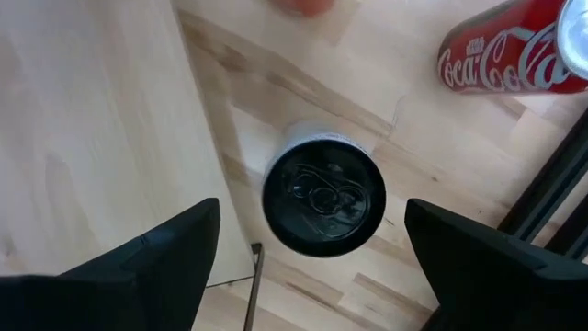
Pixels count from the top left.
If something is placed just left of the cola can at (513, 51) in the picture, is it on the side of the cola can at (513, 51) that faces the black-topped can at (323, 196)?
Yes

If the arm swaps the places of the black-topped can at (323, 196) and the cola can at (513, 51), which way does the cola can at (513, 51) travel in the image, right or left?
Left

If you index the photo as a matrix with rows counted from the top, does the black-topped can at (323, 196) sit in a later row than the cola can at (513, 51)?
Yes

